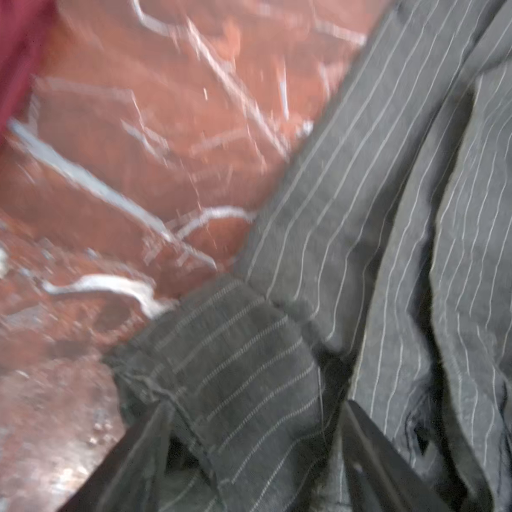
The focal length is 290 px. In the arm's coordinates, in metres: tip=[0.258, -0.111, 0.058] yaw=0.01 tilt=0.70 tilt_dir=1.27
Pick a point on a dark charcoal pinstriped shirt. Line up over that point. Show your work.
Dark charcoal pinstriped shirt: at (448, 276)
Where the gripper would land: (226, 386)
Error right in the image: about 0.118 m
Error up in the image: about 0.051 m
Image right, in the arm's axes = (cos(yaw), sin(yaw)) = (cos(0.01), sin(0.01)) = (1.000, 0.010)
Image up, in the arm's axes = (-sin(yaw), cos(yaw)) = (-0.010, 1.000)
Move = error right * image right + error up * image up = 0.118 * (1.000, 0.010) + 0.051 * (-0.010, 1.000) = (0.117, 0.052) m
Target = tip + move = (0.258, -0.111) + (0.117, 0.052) = (0.375, -0.059) m
Length of the move = sqrt(0.117^2 + 0.052^2) = 0.128 m
Lined up already (within 0.02 m)? 0.128 >= 0.02, so no
